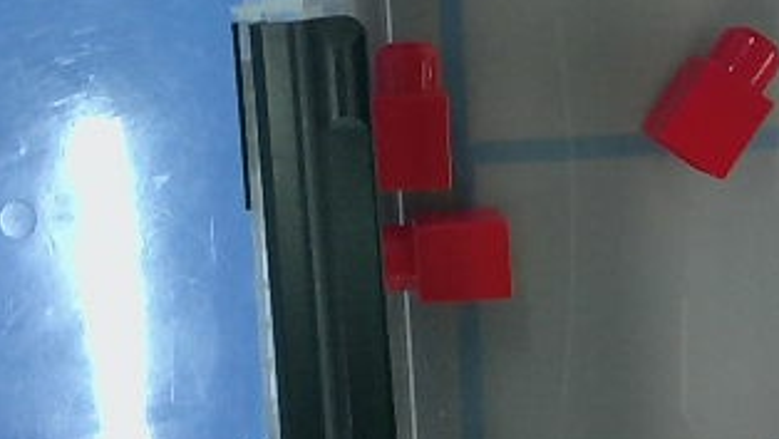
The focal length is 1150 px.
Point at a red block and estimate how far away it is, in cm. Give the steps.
Position in the image: (713, 107)
Edge pixels: (680, 157), (761, 35)
Span in pixels = sqrt((761 - 680)^2 + (157 - 35)^2) = 146 px
Real span: about 5.7 cm
Depth = focal length * real span / span in pixels = 1150 * 5.7 / 146 = 44.9 cm
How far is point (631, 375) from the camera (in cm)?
48.2
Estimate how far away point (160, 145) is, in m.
0.480
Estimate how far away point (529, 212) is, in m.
0.479
